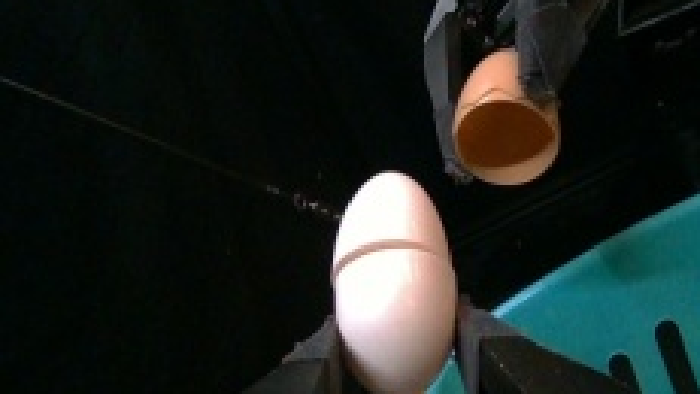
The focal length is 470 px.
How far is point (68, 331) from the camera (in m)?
0.416
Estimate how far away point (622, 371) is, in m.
0.322
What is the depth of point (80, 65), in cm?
47.4
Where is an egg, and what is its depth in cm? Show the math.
Location: (498, 134)
Endpoints: (459, 154), (533, 101)
Apparent size = √((533 - 459)² + (154 - 101)²) = 91 px
Actual size ≈ 3.7 cm
Distance from the camera = focal length × actual size / apparent size = 470 × 3.7 / 91 = 19.1 cm
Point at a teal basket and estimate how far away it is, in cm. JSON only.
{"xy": [607, 310], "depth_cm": 31.6}
